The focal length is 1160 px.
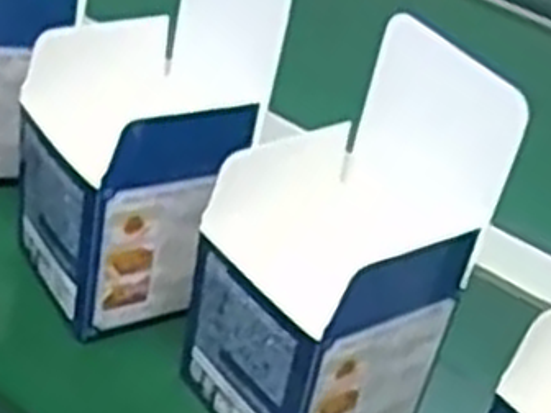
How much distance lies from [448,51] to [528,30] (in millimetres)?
387

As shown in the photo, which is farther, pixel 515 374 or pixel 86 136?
pixel 86 136

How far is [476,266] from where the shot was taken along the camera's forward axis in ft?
1.59

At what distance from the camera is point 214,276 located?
1.641ft

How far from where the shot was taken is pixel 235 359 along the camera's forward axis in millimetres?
506

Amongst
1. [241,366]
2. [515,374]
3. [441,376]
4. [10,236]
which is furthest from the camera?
[10,236]

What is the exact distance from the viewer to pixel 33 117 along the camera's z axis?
21.78 inches

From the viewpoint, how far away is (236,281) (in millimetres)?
489

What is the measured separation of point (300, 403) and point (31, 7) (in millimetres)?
251

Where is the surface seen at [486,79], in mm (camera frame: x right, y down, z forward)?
(82, -50, 458)

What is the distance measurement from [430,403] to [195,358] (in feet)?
0.39

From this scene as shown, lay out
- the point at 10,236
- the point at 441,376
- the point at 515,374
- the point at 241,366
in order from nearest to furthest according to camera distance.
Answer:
the point at 515,374
the point at 241,366
the point at 441,376
the point at 10,236

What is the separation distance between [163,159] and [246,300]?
77mm

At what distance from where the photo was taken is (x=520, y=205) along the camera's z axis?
2.235 feet

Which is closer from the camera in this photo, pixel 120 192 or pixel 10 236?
pixel 120 192

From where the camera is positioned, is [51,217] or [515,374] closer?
[515,374]

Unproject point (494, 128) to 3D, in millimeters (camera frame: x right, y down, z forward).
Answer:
(86, -31, 459)

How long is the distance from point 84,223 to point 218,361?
0.09m

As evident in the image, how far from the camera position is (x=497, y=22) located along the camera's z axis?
828 millimetres

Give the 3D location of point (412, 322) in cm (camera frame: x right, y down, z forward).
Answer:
(5.7, 4.9, 48.8)

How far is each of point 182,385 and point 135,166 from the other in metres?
0.12

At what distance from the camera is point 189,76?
1.924 ft

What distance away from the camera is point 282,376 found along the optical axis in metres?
0.48
